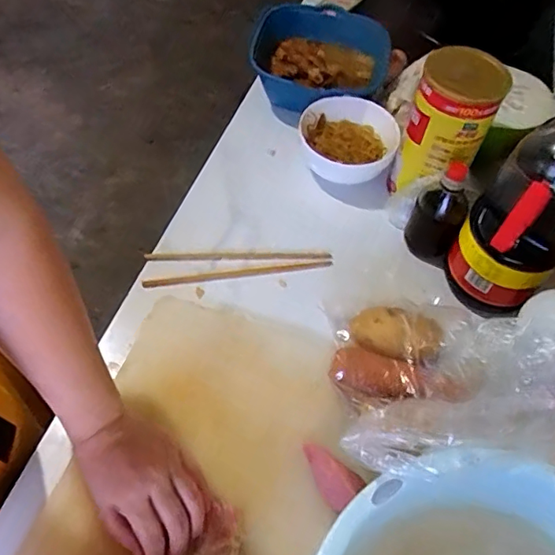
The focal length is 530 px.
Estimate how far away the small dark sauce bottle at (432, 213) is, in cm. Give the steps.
Opposite edges: (464, 163), (418, 259)
True span ≈ 13.6 cm
Apparent span = √((464 − 418)² + (259 − 163)²) = 106 px
Depth = focal length × true span / apparent span = 530 × 13.6 / 106 = 68.0 cm
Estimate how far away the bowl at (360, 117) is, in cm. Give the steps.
Opposite edges: (300, 141), (400, 141)
True span ≈ 14.7 cm
Apparent span = 400 − 300 = 100 px
Depth = focal length × true span / apparent span = 530 × 14.7 / 100 = 77.9 cm
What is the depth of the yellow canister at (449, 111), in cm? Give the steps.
Opposite edges: (447, 46), (394, 193)
True span ≈ 20.4 cm
Apparent span = √((447 − 394)² + (193 − 46)²) = 156 px
Depth = focal length × true span / apparent span = 530 × 20.4 / 156 = 69.3 cm
